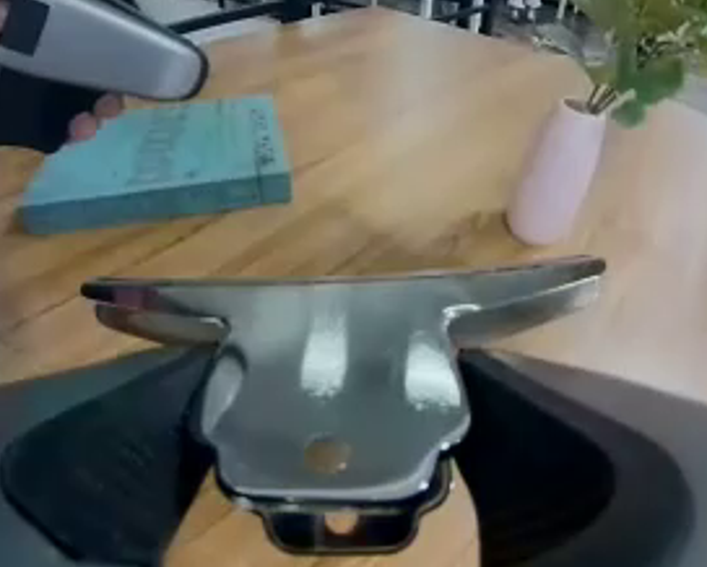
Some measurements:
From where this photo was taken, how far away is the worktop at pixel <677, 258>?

About 32.2 centimetres.

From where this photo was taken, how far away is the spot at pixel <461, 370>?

About 9.4 centimetres.

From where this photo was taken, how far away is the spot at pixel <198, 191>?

About 31.6 centimetres.

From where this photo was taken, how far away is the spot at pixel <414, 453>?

About 8.2 centimetres.

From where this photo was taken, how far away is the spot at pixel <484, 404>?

About 8.5 centimetres.

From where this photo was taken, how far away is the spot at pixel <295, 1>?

About 85.7 centimetres.

